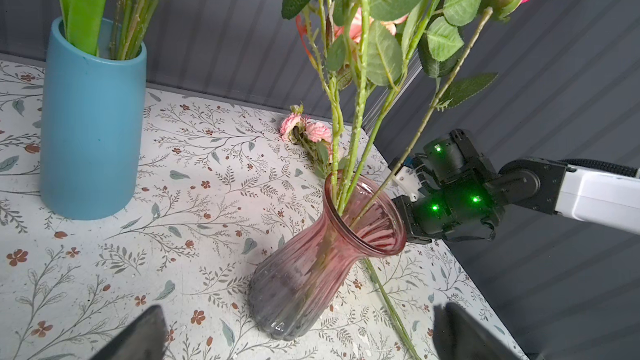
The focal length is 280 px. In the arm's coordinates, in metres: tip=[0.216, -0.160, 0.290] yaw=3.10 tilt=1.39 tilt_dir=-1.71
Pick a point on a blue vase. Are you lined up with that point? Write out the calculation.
Blue vase: at (92, 118)
Going straight down, the gripper lands: below the picture
Error right in the picture ≈ -0.156 m
Error up in the picture ≈ 0.187 m
Picture right, in the arm's axes = (cos(yaw), sin(yaw)) = (cos(3.10), sin(3.10)) = (-0.999, 0.042)
Picture up, in the arm's axes = (-sin(yaw), cos(yaw)) = (-0.042, -0.999)
Move = error right * picture right + error up * picture up = -0.156 * (-0.999, 0.042) + 0.187 * (-0.042, -0.999) = (0.148, -0.193) m
New position = tip + move = (0.216, -0.160) + (0.148, -0.193) = (0.364, -0.353) m
Distance to move = sqrt(0.148^2 + (-0.193)^2) = 0.243 m
Lined up (within 0.02 m)? 0.243 >= 0.02, so no
